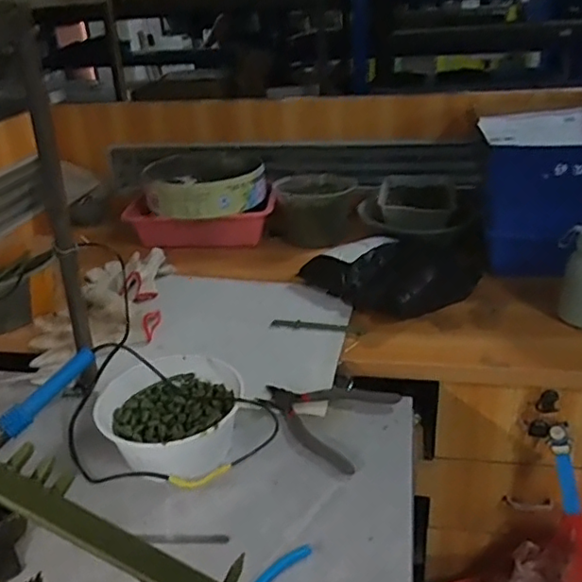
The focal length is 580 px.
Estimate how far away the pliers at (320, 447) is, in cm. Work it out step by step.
Opposite edges: (270, 397), (401, 397)
Actual span across the view: about 16.5 cm
Apparent span = 401 - 270 = 131 px
Depth = focal length * actual span / apparent span = 580 * 16.5 / 131 = 73.1 cm
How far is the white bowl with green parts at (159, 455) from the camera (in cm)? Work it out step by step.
Opposite edges: (92, 410), (237, 410)
Actual span across the view: about 17.3 cm
Apparent span = 237 - 92 = 145 px
Depth = focal length * actual span / apparent span = 580 * 17.3 / 145 = 69.2 cm
